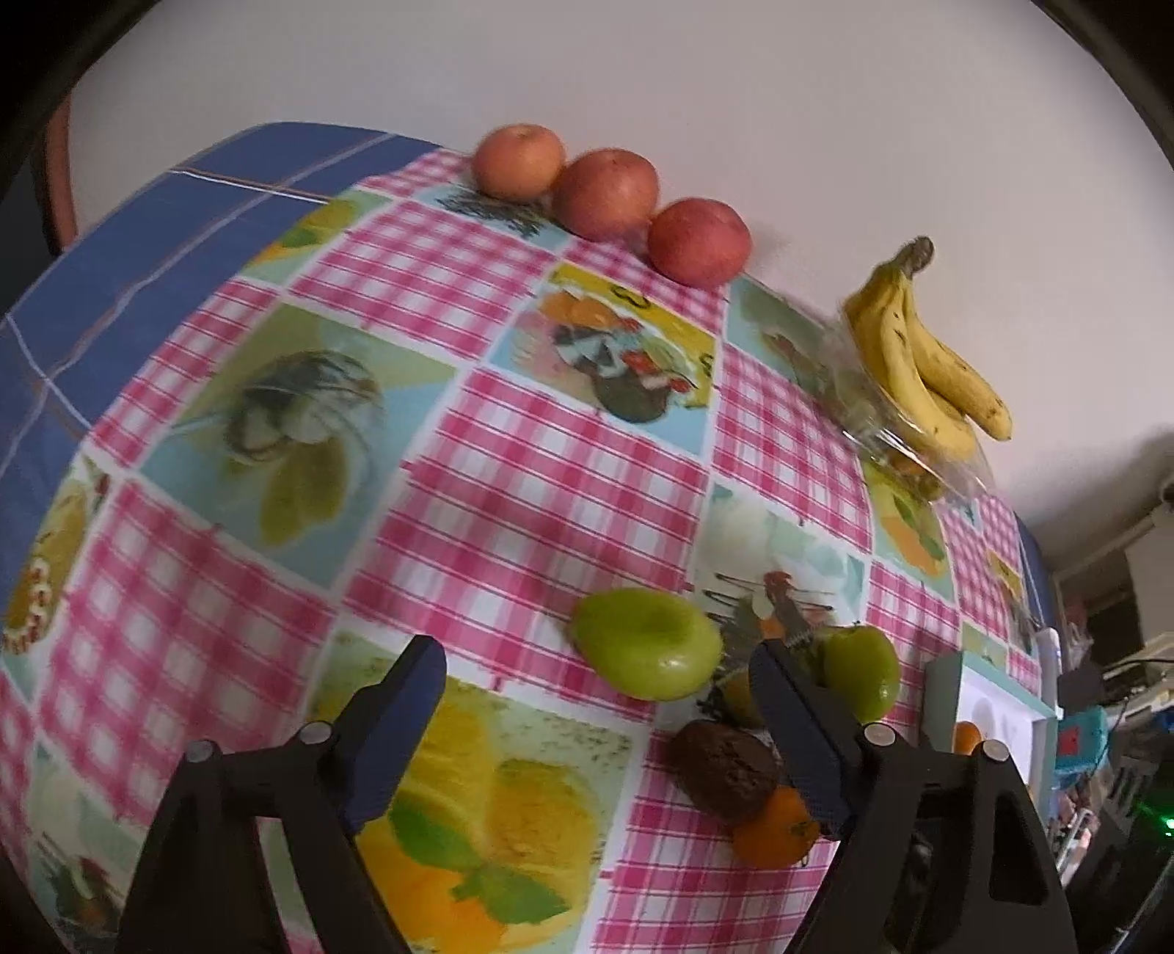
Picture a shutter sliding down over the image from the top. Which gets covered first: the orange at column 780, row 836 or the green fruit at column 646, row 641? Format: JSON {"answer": "the green fruit"}
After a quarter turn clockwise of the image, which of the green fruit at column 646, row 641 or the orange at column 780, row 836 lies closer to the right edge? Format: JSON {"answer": "the green fruit"}
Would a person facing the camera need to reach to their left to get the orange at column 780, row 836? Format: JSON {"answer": "yes"}
